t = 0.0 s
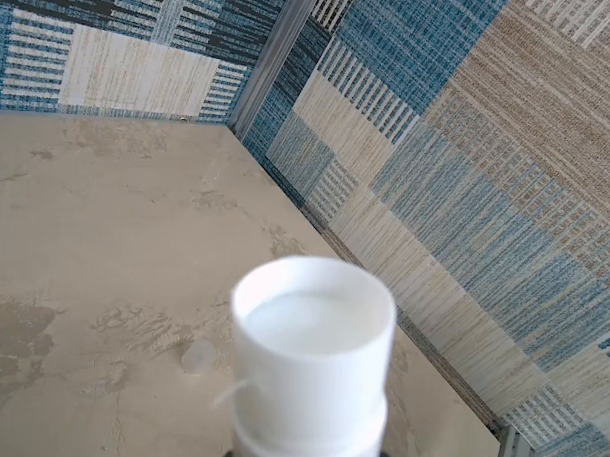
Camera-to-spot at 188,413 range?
36.5 cm
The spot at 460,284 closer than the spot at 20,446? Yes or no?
No
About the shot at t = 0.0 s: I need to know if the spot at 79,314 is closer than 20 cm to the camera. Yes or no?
No
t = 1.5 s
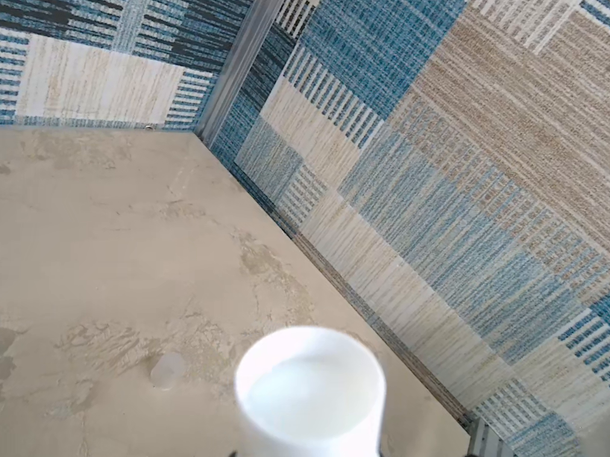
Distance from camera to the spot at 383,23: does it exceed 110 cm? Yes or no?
No
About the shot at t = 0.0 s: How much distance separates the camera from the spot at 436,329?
70.0 cm
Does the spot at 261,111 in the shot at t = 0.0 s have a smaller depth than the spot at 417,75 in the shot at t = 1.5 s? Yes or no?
No
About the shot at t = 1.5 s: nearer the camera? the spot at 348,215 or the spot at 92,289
The spot at 92,289
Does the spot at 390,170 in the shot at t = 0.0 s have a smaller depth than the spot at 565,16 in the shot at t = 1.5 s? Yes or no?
No
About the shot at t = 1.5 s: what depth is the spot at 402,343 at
72.2 cm
